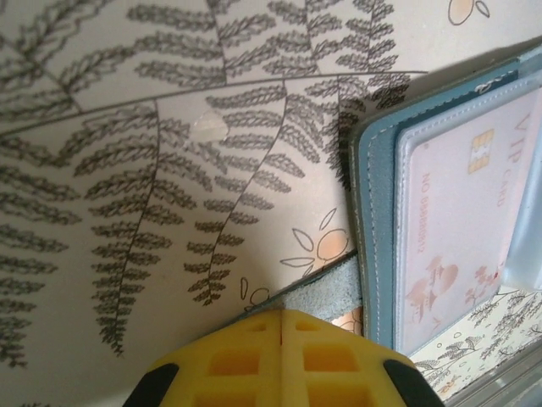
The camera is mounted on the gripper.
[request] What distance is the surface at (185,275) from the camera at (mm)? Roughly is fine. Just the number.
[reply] 74
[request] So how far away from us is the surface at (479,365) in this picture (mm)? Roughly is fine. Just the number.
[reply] 202
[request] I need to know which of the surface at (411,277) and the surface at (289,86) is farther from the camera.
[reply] surface at (411,277)
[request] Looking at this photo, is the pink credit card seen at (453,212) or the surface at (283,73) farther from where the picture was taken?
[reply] pink credit card seen at (453,212)
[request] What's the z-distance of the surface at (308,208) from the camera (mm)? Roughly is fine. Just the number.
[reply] 83
